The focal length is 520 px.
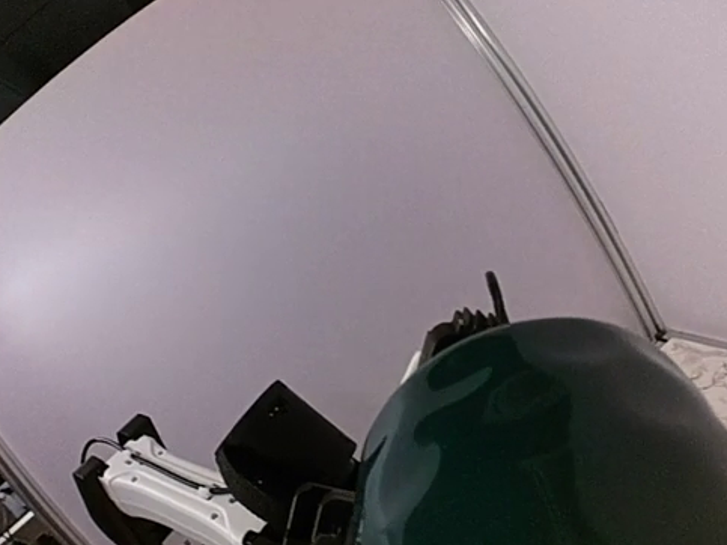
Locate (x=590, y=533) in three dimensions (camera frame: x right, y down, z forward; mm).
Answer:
(30, 34, 57)

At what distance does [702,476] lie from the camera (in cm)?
6.2

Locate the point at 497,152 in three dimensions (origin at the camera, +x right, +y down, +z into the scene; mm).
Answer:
(210, -190, 788)

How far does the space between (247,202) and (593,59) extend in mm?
517

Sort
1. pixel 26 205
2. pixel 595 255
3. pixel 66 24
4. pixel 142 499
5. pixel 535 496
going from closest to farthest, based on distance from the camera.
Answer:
1. pixel 535 496
2. pixel 142 499
3. pixel 26 205
4. pixel 595 255
5. pixel 66 24

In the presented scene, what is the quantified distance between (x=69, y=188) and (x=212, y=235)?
23.9 centimetres

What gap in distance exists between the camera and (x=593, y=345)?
3.43 inches

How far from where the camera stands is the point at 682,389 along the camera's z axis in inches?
3.12

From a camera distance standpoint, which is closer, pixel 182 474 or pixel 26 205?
pixel 182 474

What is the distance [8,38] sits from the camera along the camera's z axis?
2.643m

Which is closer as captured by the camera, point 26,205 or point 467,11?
point 26,205

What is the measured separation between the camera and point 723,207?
53.6 centimetres

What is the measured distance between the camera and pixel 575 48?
618mm

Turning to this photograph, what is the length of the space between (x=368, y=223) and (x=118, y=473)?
0.492 meters

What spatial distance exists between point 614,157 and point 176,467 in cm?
69.3

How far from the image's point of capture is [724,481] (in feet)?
0.201

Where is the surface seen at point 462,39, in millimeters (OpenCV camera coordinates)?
(159, -378, 775)

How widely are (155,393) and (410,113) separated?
1.859 feet

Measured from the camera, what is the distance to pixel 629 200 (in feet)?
2.372

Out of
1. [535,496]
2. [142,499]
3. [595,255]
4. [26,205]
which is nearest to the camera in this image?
[535,496]

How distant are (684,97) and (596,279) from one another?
40.2 cm

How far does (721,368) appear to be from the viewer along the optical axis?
614 mm

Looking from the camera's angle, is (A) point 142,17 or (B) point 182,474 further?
(A) point 142,17
